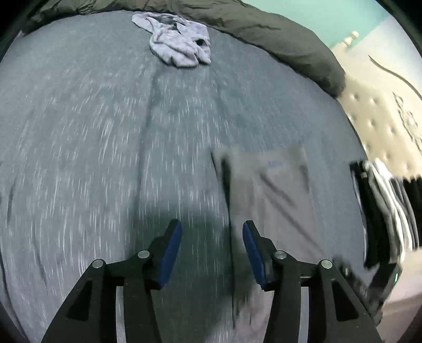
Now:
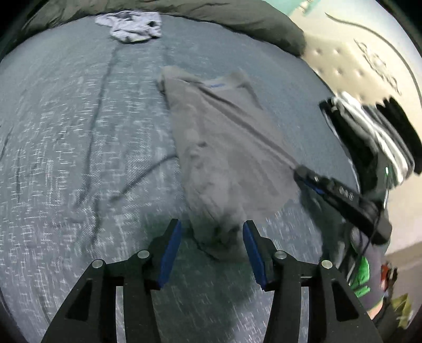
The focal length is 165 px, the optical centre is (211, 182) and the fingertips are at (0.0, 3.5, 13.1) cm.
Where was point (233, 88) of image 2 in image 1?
[289, 170]
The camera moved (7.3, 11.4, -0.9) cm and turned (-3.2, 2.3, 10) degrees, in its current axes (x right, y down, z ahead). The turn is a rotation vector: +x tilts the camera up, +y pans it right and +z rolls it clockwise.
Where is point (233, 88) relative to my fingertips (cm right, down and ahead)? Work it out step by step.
Same point in image 1: (289, 170)
Lens distortion: too large to triangulate
Estimated depth: about 27.7 cm
Right of the camera: about 4.3 cm
Down from the camera: about -18.0 cm
Offset = (right, down, depth) - fingertips = (4.3, -18.0, 27.7) - (0.0, 3.5, 13.1) = (4.3, -21.5, 14.6) cm
Between the fingers? no
